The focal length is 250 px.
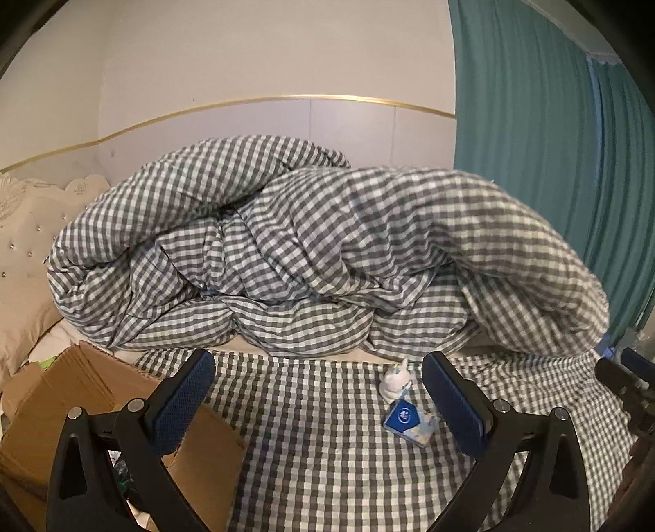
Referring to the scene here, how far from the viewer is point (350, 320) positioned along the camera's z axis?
0.43 metres

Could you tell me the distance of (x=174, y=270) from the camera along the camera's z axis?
1.357 feet

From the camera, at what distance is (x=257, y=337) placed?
41.9cm

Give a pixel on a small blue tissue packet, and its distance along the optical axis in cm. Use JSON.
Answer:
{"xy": [407, 418], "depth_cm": 31.3}

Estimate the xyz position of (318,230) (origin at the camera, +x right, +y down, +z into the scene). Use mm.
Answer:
(0, -72, 356)

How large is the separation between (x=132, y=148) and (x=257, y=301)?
1.37 meters

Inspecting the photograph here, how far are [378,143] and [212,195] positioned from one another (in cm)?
96.0

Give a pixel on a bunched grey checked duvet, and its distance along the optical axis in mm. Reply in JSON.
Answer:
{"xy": [306, 253], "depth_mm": 378}

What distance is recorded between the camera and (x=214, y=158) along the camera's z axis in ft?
1.19

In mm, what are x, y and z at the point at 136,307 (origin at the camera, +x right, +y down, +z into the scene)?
(-344, 51, 389)

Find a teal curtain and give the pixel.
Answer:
(552, 143)

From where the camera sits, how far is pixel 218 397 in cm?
36.0

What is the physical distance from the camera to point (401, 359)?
428 mm

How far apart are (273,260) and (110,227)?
0.923 feet

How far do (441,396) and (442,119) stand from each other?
52.50 inches

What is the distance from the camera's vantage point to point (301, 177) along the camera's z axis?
0.39 metres

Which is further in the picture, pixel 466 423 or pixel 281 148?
pixel 281 148

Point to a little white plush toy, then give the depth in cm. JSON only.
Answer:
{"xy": [395, 378], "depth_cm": 34.2}

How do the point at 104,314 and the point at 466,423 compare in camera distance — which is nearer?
the point at 466,423

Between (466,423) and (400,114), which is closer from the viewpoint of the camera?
(466,423)

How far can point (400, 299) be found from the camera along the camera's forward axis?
37.5 centimetres

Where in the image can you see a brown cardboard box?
(83, 402)
